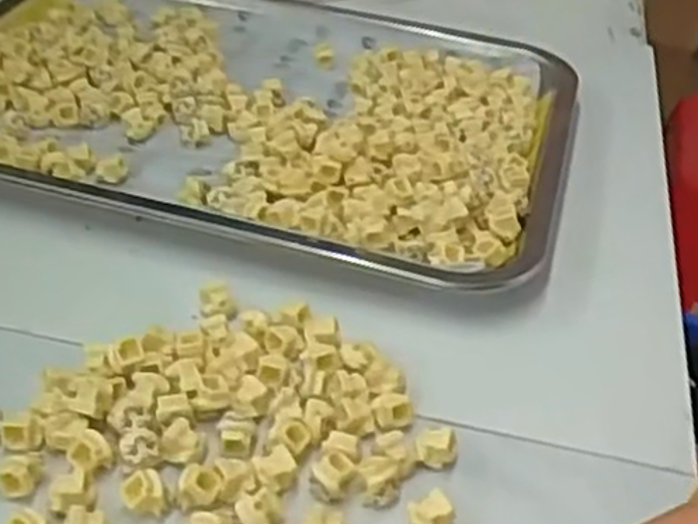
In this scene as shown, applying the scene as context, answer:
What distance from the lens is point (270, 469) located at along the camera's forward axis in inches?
14.15

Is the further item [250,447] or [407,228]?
[407,228]

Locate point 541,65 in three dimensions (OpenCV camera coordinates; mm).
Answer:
(118, -121, 625)

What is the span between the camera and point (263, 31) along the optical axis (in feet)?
2.143

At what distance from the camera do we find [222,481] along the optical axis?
35.2 cm

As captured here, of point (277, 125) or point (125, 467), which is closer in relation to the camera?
point (125, 467)

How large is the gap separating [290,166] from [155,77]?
115mm

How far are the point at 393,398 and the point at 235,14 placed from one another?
0.350 meters

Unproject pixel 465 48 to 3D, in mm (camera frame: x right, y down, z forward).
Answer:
(73, -135, 640)

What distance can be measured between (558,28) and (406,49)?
21.4 centimetres

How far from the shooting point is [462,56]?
628 mm

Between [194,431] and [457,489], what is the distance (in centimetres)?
9.7

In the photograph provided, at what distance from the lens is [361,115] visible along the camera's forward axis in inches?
22.31

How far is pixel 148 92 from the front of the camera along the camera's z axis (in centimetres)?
55.4

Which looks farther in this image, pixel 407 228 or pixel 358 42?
pixel 358 42

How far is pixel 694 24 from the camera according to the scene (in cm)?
223.4

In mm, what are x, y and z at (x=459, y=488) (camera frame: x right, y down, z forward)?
(40, 81, 369)

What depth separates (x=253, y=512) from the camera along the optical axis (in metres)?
0.340

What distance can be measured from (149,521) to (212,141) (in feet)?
0.813

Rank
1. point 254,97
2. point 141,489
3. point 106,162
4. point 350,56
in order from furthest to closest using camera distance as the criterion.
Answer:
point 350,56
point 254,97
point 106,162
point 141,489

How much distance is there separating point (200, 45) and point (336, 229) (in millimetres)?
201

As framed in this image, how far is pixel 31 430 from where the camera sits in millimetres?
363

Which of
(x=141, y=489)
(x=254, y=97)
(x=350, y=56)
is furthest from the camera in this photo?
(x=350, y=56)
